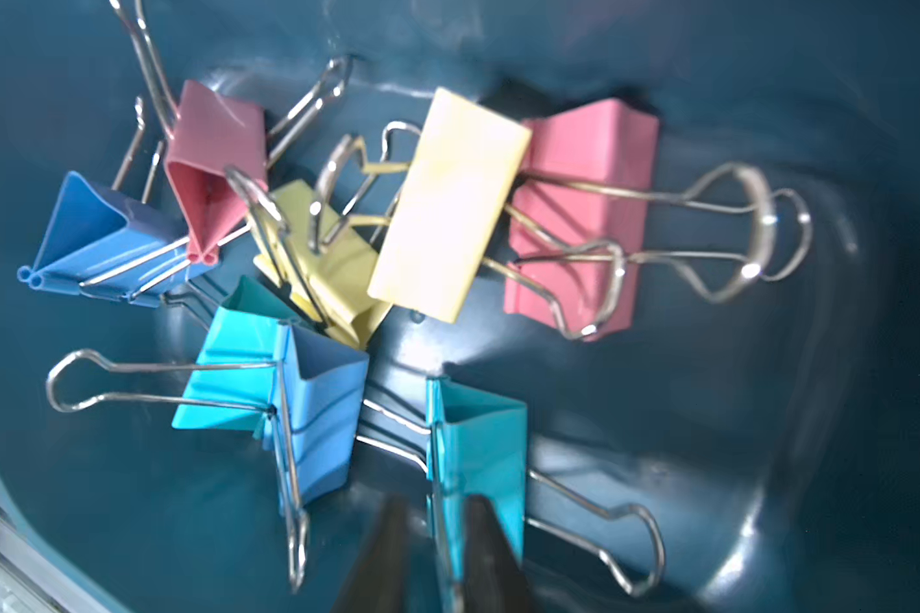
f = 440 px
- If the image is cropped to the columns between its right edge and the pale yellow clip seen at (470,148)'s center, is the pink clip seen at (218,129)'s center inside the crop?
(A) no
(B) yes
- A
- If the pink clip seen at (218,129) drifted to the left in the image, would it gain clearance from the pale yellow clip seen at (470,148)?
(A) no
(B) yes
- B
